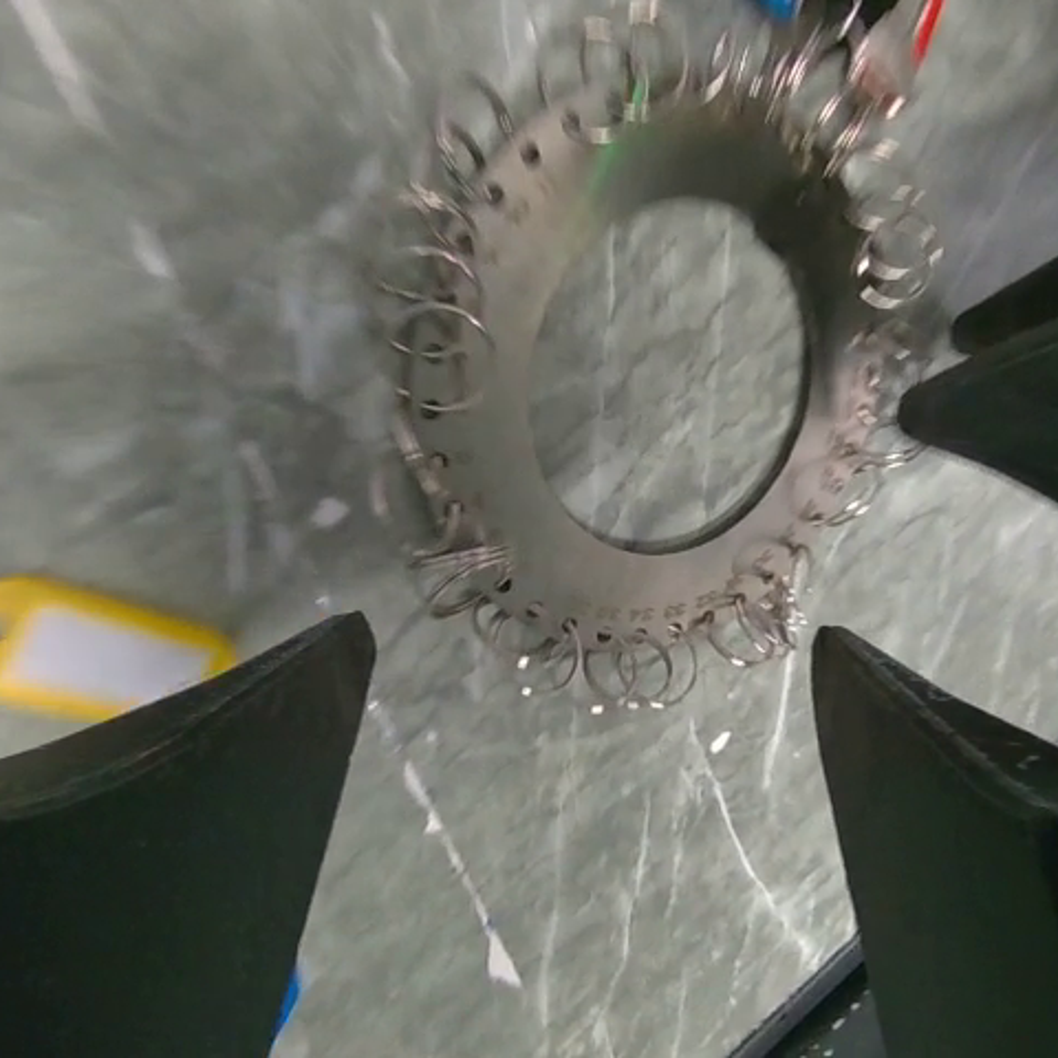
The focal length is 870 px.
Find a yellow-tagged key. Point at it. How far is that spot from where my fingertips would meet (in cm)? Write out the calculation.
Where the fingertips would meet: pixel (586, 637), depth: about 14.9 cm
Yellow-tagged key: pixel (71, 651), depth: about 15.2 cm
Forward = object depth - fingertip depth = 15.2 - 14.9 = 0.3 cm
Right of the fingertips: about -9.2 cm
Down from the fingertips: about 0.3 cm
Distance = sqrt(forward^2 + right^2 + down^2) = sqrt(0.3^2 + (-9.2)^2 + 0.3^2) = 9.2 cm
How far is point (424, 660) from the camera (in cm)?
19.8
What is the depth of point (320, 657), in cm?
12.4
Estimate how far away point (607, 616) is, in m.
0.225
